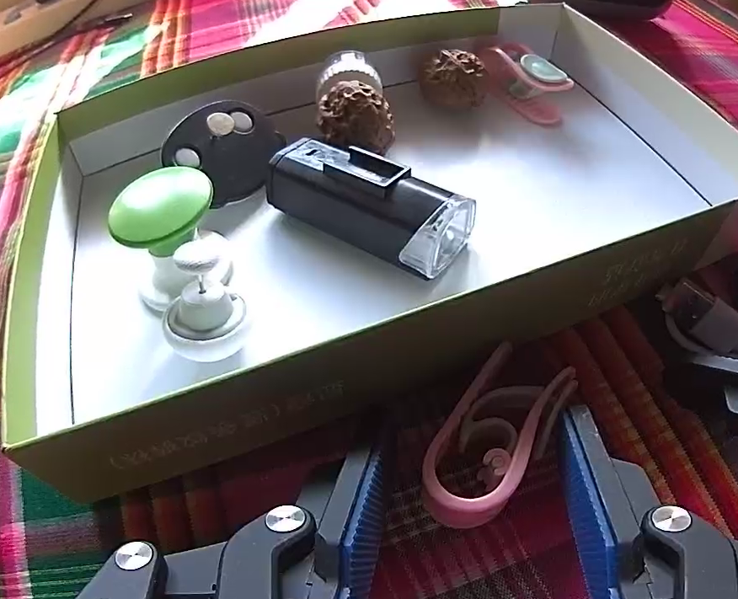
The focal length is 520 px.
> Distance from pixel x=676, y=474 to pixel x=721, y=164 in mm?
It comes to 121mm.
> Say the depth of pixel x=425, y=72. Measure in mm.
Around 201mm.
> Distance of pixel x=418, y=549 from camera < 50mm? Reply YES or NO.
NO.
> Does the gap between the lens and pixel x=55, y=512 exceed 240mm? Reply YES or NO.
NO.
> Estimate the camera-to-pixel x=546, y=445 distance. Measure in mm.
About 120mm from the camera.
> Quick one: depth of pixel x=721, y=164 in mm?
Roughly 159mm.
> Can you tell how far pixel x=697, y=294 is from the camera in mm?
I'd say 133mm.
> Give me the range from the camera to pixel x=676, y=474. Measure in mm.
It's 114mm away.
